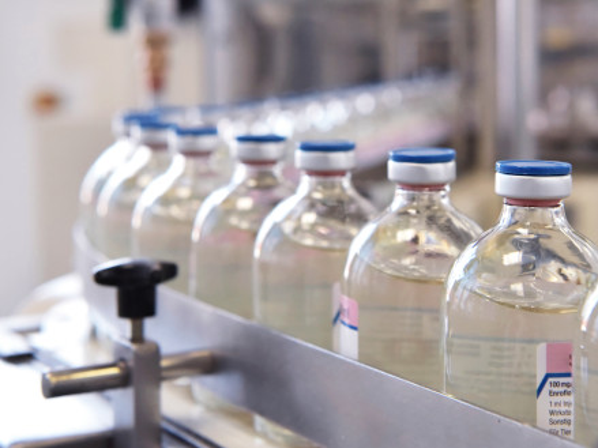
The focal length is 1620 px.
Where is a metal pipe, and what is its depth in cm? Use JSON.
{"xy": [85, 380], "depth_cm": 50.2}
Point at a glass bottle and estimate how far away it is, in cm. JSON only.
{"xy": [236, 236], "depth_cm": 54.3}
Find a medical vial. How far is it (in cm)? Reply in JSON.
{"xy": [519, 302], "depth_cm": 43.2}
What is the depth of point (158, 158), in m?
0.64
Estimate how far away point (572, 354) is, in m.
0.42
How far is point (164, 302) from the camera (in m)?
0.55
